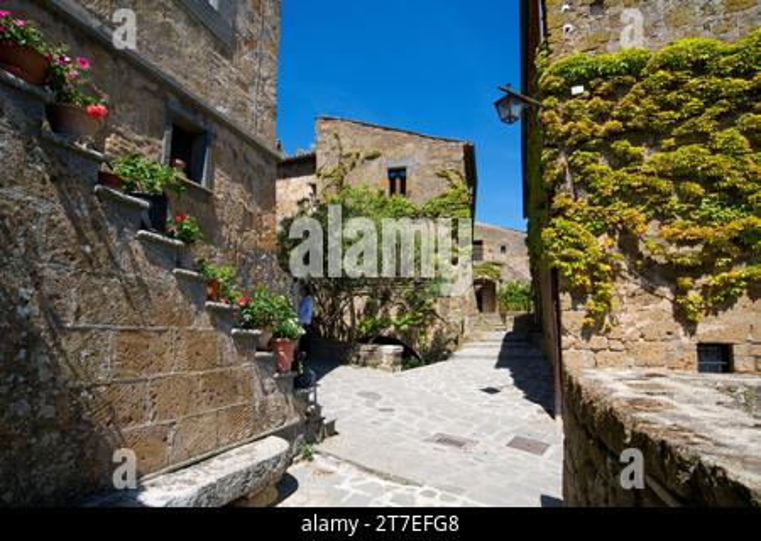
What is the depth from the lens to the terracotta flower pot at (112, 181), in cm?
328.9
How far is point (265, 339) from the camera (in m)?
4.951
